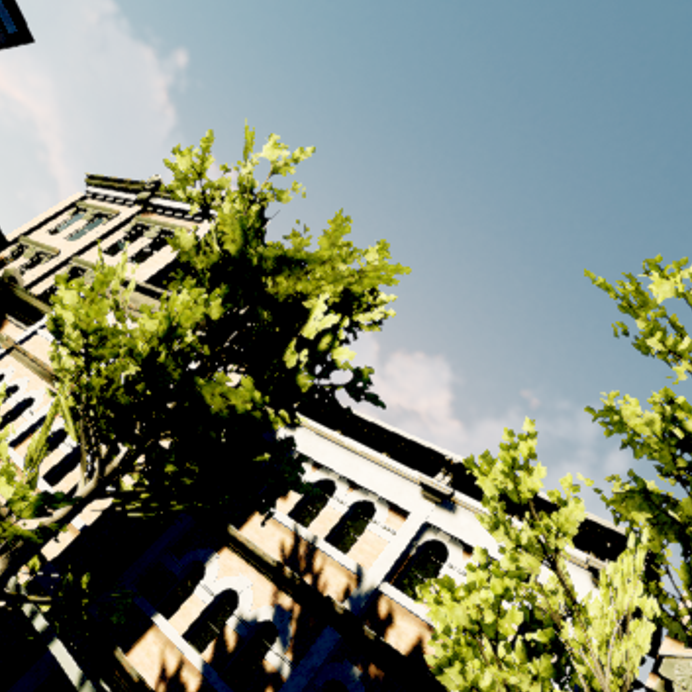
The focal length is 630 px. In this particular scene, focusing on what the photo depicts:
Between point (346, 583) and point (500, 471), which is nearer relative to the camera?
point (500, 471)

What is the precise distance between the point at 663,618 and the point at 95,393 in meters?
6.95

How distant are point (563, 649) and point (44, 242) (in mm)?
23635

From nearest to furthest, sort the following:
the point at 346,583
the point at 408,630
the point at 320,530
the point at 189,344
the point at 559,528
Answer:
the point at 559,528 < the point at 189,344 < the point at 408,630 < the point at 346,583 < the point at 320,530

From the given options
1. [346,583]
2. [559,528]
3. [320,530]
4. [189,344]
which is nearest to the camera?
[559,528]

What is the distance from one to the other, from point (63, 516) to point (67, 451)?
15.8ft

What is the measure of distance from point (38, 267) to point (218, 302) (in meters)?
17.0

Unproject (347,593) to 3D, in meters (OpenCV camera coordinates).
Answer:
(-0.12, 4.08, 11.54)

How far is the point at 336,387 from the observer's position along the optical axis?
11.4m

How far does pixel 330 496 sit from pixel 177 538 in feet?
10.5

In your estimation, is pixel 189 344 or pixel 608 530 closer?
pixel 189 344

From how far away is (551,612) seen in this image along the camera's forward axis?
25.7ft

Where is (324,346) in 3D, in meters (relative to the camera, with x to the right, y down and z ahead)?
(-0.38, -0.06, 8.84)

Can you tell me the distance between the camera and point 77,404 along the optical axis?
983cm

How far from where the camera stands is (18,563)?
27.8 ft

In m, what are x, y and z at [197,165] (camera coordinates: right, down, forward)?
(-2.63, -3.16, 10.29)

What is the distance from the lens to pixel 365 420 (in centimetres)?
1389

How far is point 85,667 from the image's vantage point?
10.2 metres

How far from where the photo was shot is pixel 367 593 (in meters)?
11.3

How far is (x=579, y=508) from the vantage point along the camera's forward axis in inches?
261

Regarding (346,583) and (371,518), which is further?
(371,518)

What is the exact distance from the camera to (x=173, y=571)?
12533 mm

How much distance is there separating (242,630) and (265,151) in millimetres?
8134
